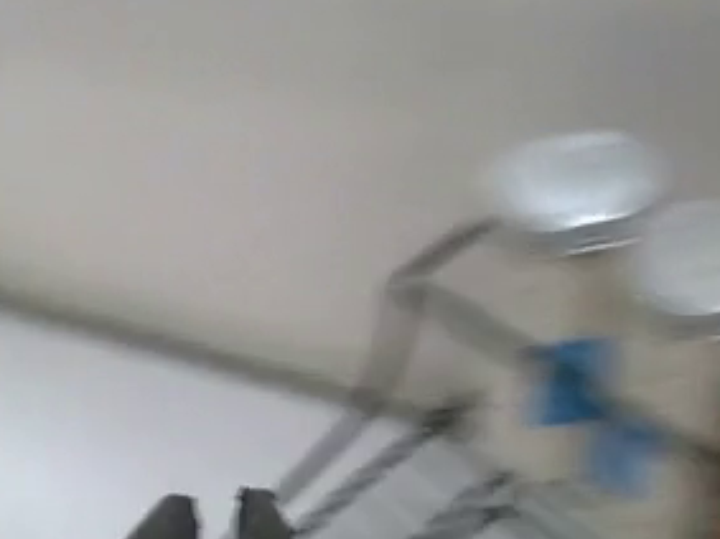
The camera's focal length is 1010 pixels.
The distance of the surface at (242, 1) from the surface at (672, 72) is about 21.8 cm.
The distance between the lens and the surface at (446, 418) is 65.5 cm.
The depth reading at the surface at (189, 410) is 67.0 cm.
